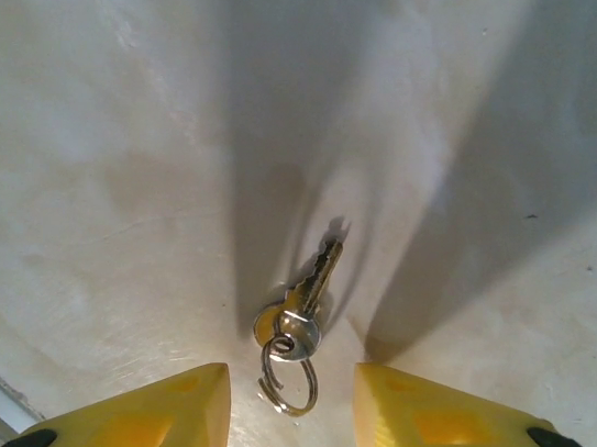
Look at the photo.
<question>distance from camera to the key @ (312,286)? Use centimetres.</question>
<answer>8.4</answer>
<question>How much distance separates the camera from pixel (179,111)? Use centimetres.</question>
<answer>7.2</answer>
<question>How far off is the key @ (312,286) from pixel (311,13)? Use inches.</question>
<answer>1.9</answer>
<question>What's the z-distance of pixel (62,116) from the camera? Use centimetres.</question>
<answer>7.4</answer>
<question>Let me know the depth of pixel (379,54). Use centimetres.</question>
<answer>6.6</answer>
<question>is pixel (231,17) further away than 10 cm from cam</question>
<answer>no</answer>
